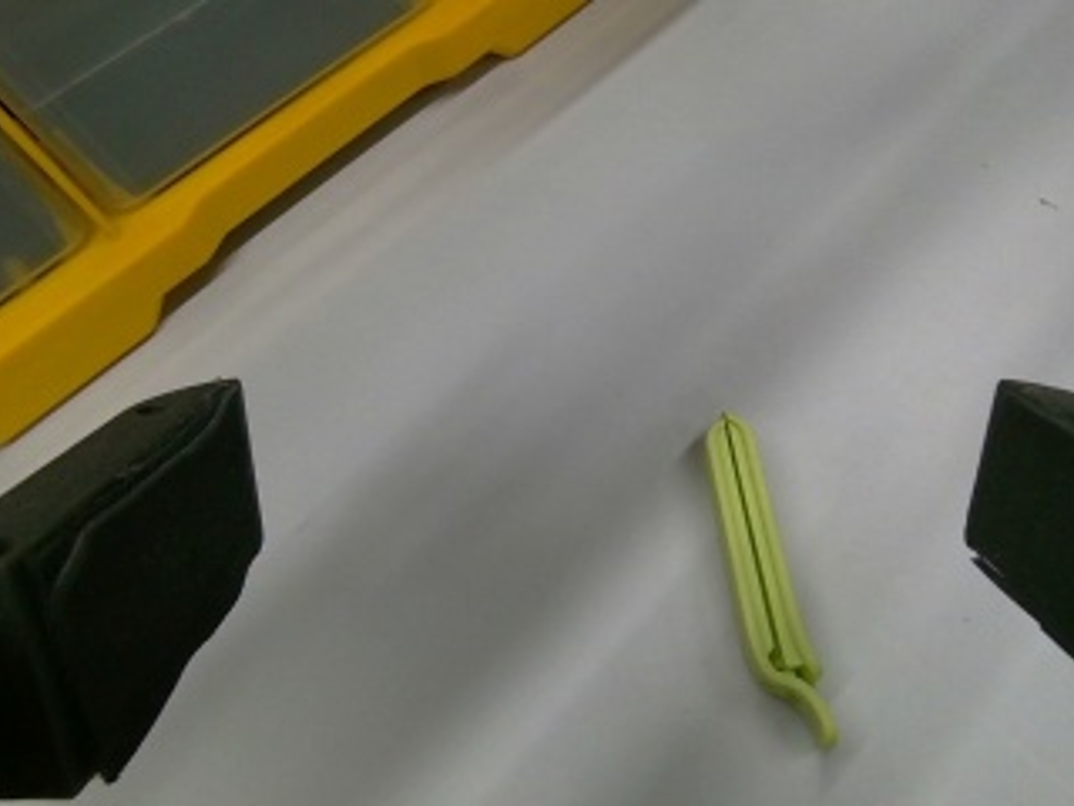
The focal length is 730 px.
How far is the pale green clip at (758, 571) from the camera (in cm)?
14.6
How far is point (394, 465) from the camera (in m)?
0.176
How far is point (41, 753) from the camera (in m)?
0.061
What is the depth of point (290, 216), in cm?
21.9
